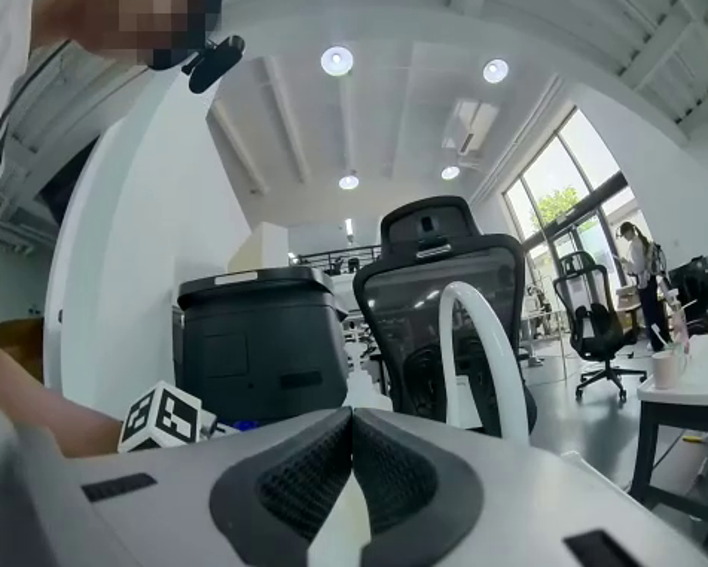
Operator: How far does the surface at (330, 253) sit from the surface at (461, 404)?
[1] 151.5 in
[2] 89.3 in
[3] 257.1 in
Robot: 3
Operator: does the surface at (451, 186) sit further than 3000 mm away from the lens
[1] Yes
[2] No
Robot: 1
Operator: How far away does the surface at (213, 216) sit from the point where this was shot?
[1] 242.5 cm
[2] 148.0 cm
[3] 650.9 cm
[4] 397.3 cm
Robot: 1
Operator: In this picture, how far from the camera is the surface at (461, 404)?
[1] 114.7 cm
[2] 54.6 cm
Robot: 2
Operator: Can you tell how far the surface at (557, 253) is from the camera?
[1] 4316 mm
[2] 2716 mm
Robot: 1
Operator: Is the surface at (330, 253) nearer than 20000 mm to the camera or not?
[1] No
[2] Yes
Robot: 2
